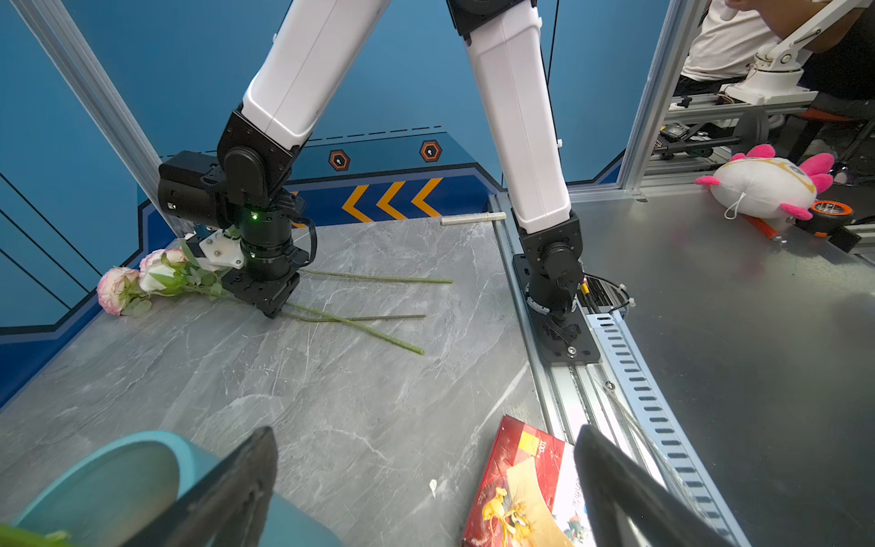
Distance and direction, both horizontal and vertical, from the gripper's aim to the blue vase located at (x=126, y=483)?
Left: 13.9 centimetres, down: 6.1 centimetres

fingertips to the blue vase located at (x=126, y=483), forward component along the approach axis only?
Around 2.6 centimetres

